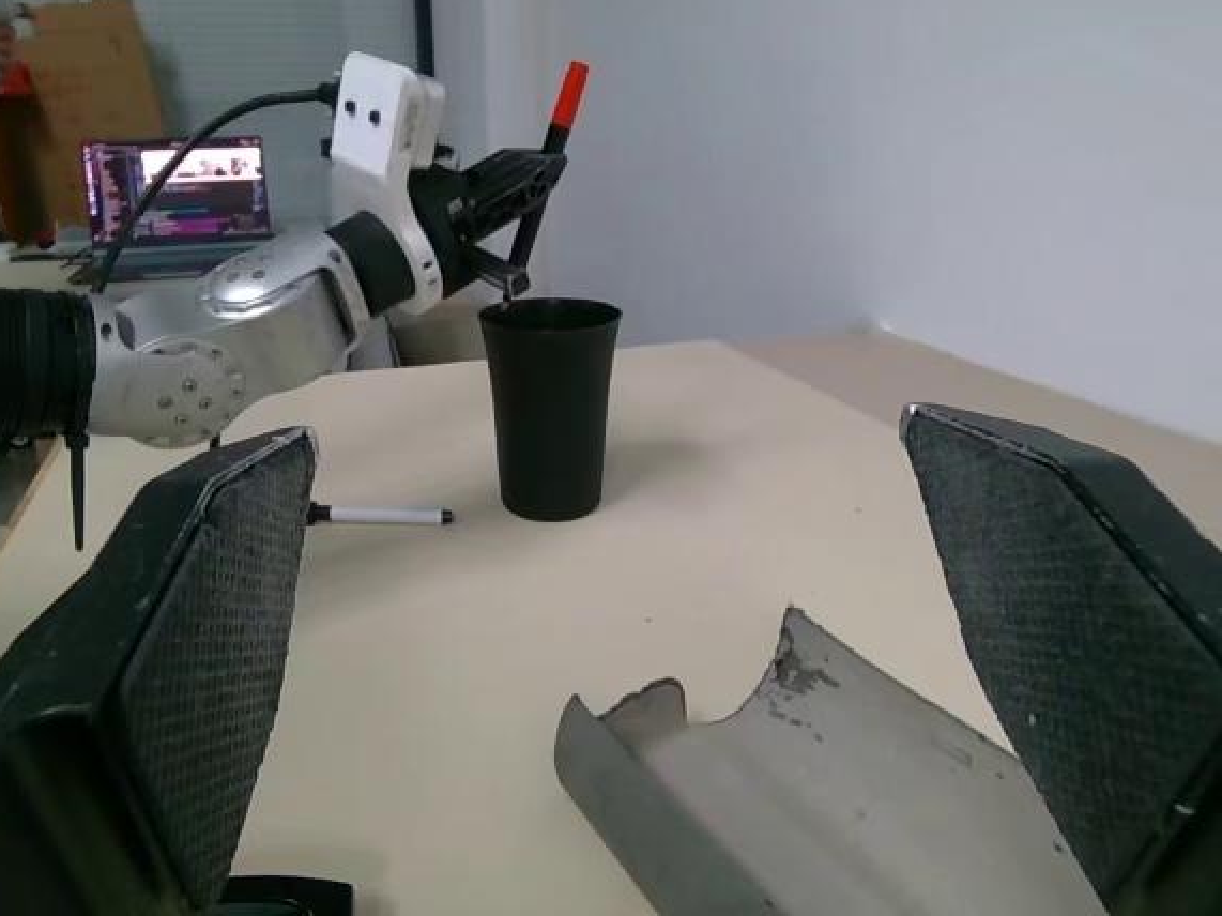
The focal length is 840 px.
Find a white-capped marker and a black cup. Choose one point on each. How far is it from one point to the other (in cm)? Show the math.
White-capped marker: pixel (379, 516), depth ≈ 47.9 cm
Black cup: pixel (551, 411), depth ≈ 45.7 cm
Offset in the image plane ≈ 11.5 cm
Depth offset = 47.9 − 45.7 = 2.2 cm
Total distance = √(offset in the image plane² + depth offset²) = √(11.5² + 2.2²) = 11.7 cm
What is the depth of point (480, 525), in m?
0.479
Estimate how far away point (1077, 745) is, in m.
0.071
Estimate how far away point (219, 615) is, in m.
0.070
